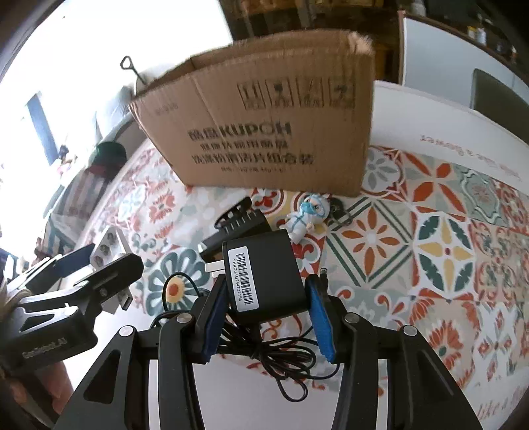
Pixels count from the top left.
Locate the masked figurine keychain in 3D relative to the camera. Output x, y, z in mm, where the axes are x right, y up, z backward. Answer: (42, 16, -177)
Provide the 3D position vector of the black power adapter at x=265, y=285 in the camera's frame, axes x right, y up, z backward, in mm. Answer: (-1, -29, -99)
